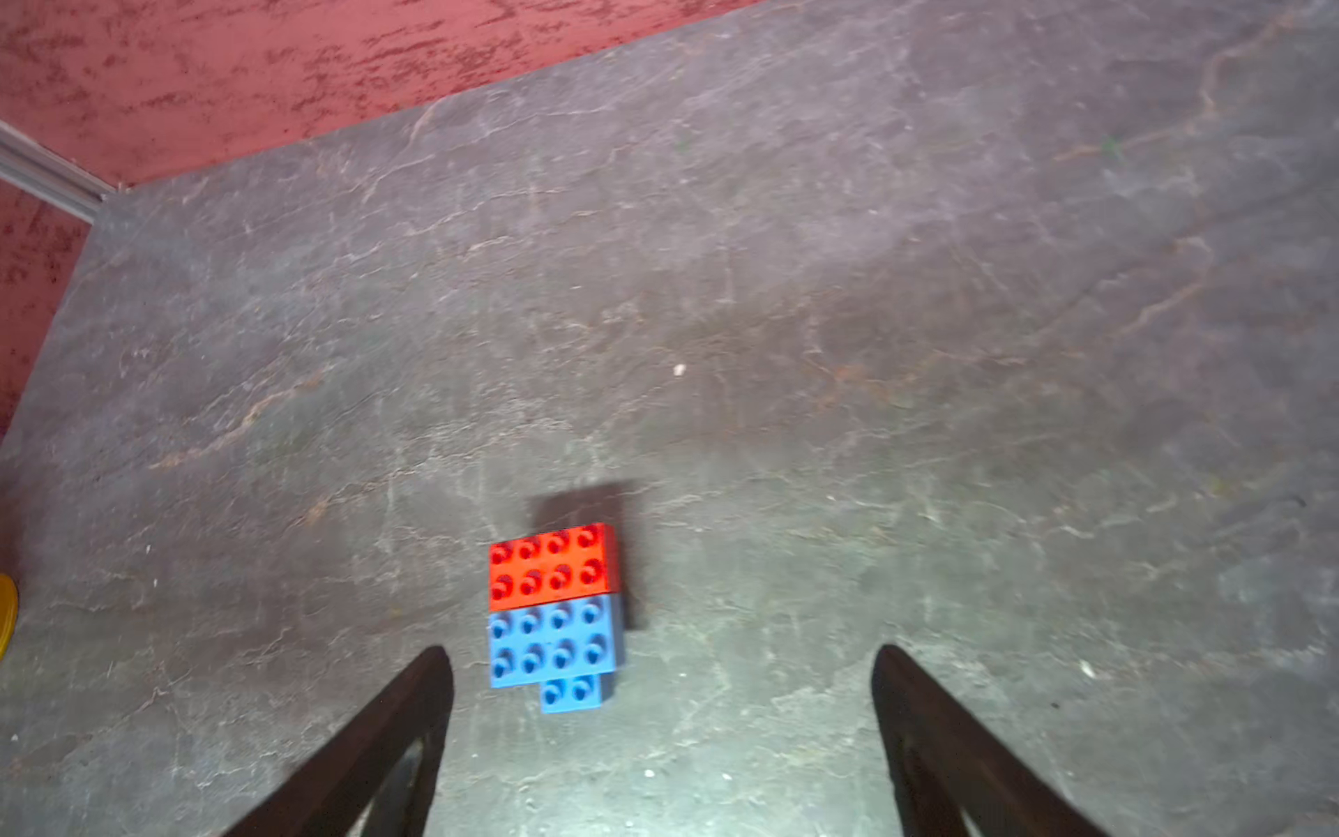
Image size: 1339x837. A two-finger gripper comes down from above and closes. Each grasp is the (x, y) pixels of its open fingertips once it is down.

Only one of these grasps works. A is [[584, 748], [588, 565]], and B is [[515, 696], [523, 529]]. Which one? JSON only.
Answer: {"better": "B", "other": "finger_hits_object"}

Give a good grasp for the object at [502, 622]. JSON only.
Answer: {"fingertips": [[531, 528], [575, 688]]}

